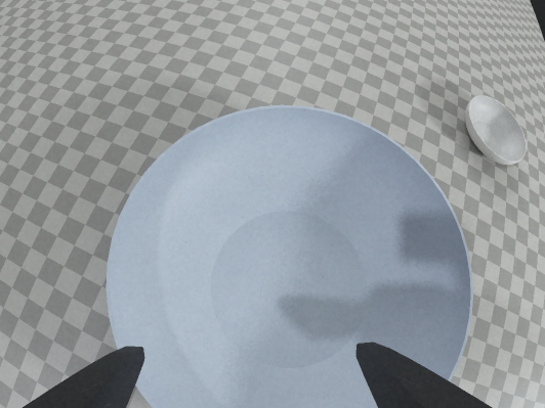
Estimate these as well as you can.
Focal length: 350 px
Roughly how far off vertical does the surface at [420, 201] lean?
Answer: 27 deg
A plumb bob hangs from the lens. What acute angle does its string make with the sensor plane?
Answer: 66 deg
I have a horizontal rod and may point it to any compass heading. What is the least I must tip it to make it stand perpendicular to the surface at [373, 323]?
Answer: 66 deg
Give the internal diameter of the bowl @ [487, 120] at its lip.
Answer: 81 mm
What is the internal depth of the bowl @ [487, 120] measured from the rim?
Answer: 23 mm
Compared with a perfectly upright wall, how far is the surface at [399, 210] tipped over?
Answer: 50 deg
